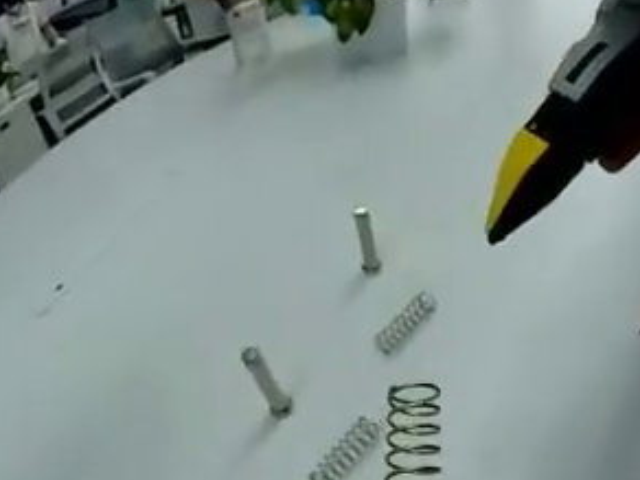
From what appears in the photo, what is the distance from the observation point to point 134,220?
549 millimetres

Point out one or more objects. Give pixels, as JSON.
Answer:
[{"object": "held spring", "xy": [413, 454]}]

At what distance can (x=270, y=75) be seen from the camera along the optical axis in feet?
2.899

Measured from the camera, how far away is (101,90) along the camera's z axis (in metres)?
2.701

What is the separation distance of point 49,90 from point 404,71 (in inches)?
103.59

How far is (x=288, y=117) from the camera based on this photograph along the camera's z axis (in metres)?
0.672

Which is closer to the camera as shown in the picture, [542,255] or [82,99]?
[542,255]

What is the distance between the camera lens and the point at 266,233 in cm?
44.9

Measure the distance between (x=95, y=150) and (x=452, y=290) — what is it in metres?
0.785

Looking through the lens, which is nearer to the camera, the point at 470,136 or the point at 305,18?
the point at 470,136

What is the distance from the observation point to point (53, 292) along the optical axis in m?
0.479

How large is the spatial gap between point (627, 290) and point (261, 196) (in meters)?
0.373

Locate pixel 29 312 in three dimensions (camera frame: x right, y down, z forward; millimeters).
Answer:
(-347, 71, 465)

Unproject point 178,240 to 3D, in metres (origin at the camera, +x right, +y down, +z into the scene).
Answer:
(-0.153, -0.002, 0.483)

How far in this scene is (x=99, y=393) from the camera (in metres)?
0.341

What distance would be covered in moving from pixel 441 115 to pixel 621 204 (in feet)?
0.899

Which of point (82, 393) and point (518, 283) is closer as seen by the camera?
point (518, 283)

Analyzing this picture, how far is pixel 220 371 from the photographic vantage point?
32.7 centimetres
